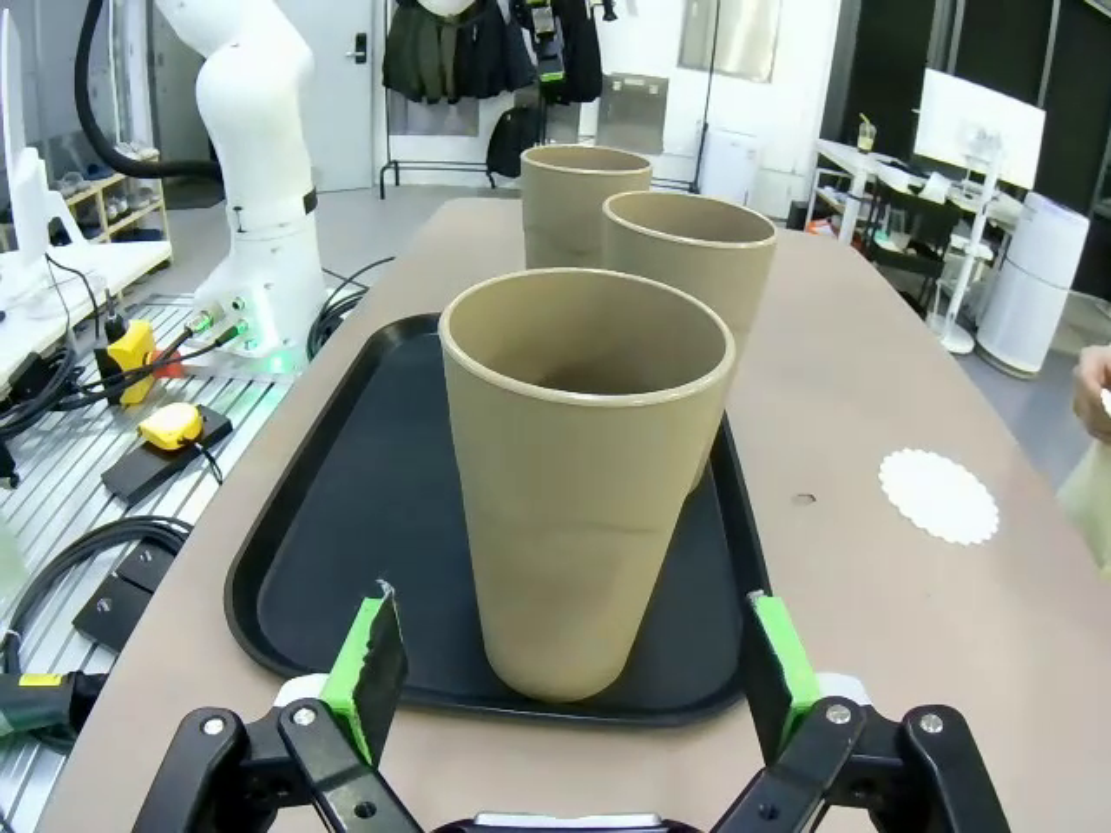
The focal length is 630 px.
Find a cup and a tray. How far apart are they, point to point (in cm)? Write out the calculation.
Cup: pixel (587, 373), depth ≈ 23.4 cm
Tray: pixel (365, 507), depth ≈ 33.6 cm
Offset in the image plane ≈ 13.3 cm
Depth offset = 33.6 - 23.4 = 10.2 cm
Distance = √(offset in the image plane² + depth offset²) = √(13.3² + 10.2²) = 16.8 cm
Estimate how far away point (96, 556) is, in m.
0.46
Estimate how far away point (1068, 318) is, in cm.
331.9
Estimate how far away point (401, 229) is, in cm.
325.9
